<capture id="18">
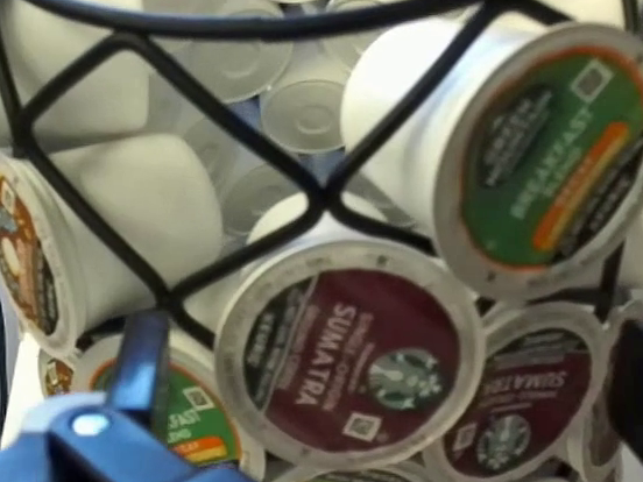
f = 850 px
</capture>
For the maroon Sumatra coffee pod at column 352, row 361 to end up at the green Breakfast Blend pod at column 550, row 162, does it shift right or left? Right.
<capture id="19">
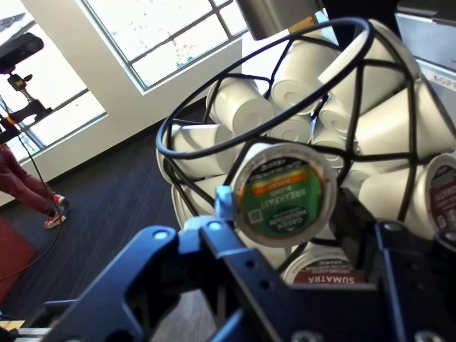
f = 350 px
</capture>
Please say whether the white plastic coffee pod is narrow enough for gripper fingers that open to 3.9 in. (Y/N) Y.
